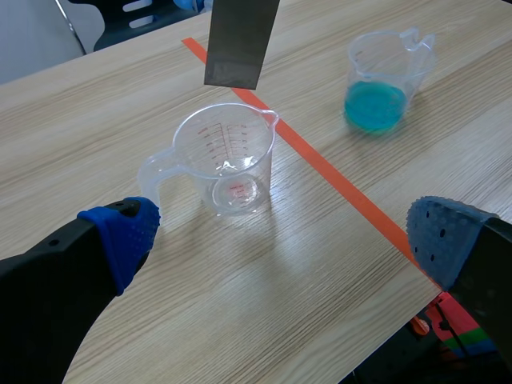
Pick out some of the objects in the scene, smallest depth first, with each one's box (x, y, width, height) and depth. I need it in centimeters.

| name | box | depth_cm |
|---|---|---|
| orange tape strip | [182, 38, 239, 232] | 32.6 |
| clear plastic measuring cup | [138, 103, 141, 112] | 35.0 |
| clear plastic measuring cup | [345, 27, 90, 105] | 38.7 |
| dark chair | [69, 0, 129, 51] | 103.8 |

